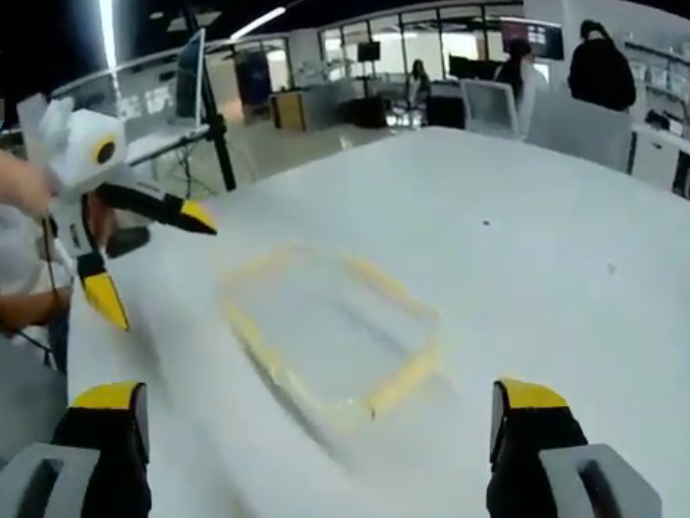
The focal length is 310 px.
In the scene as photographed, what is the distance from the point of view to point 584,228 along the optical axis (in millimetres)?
412

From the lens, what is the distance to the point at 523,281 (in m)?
0.334

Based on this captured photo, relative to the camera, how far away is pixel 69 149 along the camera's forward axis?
0.169 metres

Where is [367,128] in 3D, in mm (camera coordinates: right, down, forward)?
(370, -2013, 4547)

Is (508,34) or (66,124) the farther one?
(508,34)

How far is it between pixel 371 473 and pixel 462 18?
6060 mm

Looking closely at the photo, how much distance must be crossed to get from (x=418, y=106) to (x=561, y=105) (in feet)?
13.009

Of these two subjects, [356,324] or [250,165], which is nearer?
[356,324]

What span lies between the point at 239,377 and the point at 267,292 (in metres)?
0.125

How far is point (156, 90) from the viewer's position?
3.933 metres

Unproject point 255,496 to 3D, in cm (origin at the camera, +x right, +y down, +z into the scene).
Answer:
(-5.8, 17.2, 16.8)

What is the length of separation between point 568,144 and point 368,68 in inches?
179.96

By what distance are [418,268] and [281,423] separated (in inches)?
9.46

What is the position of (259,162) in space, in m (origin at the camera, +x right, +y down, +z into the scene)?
(-1.007, -1.145, 3.487)

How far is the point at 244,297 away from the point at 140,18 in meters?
5.115

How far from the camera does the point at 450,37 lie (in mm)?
4195

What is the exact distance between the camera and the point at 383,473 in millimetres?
183

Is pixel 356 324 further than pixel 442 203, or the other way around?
pixel 442 203

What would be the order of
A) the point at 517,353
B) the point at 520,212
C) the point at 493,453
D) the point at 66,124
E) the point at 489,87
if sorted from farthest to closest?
the point at 489,87, the point at 520,212, the point at 517,353, the point at 66,124, the point at 493,453

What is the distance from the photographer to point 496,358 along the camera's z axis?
0.254 m

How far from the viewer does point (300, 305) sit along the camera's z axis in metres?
0.342

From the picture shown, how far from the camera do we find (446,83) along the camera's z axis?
3.827 meters

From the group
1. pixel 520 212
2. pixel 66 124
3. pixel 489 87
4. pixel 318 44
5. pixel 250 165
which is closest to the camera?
pixel 66 124
